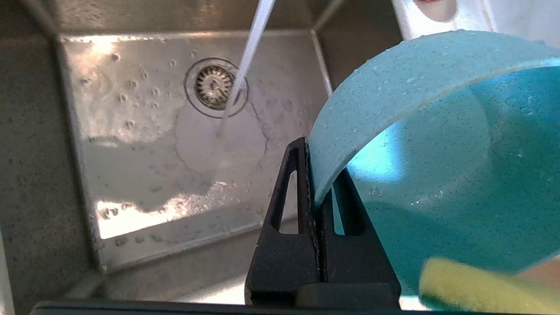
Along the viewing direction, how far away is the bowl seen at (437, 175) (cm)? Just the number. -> 16.7
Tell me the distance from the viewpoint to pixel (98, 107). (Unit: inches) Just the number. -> 17.8
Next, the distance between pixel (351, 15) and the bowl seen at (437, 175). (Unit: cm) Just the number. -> 45.1
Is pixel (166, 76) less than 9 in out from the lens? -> No.
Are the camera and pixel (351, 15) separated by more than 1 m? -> No.
